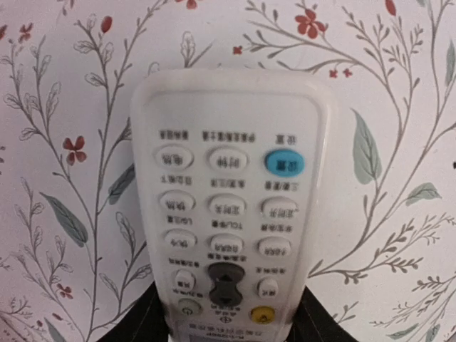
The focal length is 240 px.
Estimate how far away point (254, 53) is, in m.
0.086
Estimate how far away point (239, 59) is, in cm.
8.6
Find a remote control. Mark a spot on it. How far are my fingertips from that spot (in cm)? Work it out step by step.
Where the fingertips would meet: at (226, 290), depth ≈ 9.4 cm
Remote control: at (229, 142), depth ≈ 5.5 cm
Forward = object depth - fingertip depth = 5.5 - 9.4 = -3.9 cm
Right of the fingertips ≈ 0.0 cm
Down from the fingertips ≈ -5.8 cm
Total distance = sqrt(forward^2 + right^2 + down^2) = sqrt((-3.9)^2 + 0.0^2 + (-5.8)^2) = 7.0 cm
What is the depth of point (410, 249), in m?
0.098
